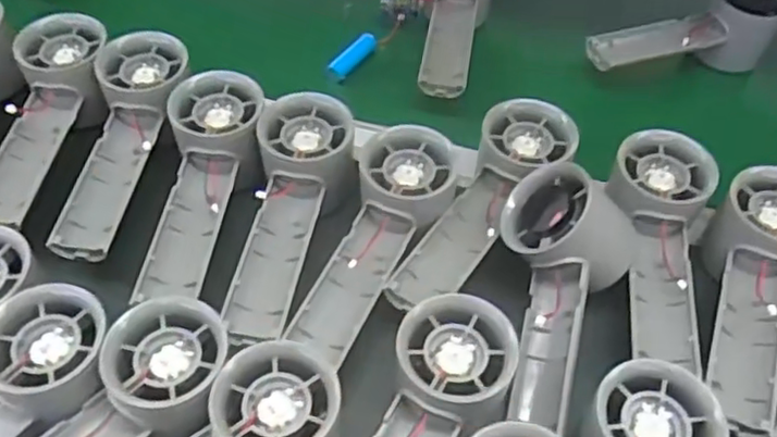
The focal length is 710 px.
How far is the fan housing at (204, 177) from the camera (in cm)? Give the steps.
Edge pixels: (231, 70), (188, 297)
True size ≈ 13.8 cm
Size in pixels = √((231 - 188)² + (297 - 70)²) = 231 px
Depth = focal length × true size / size in pixels = 710 × 13.8 / 231 = 42.4 cm
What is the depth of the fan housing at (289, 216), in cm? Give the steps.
Edge pixels: (312, 91), (265, 340)
True size ≈ 14.8 cm
Size in pixels = √((312 - 265)² + (340 - 91)²) = 253 px
Depth = focal length × true size / size in pixels = 710 × 14.8 / 253 = 41.5 cm
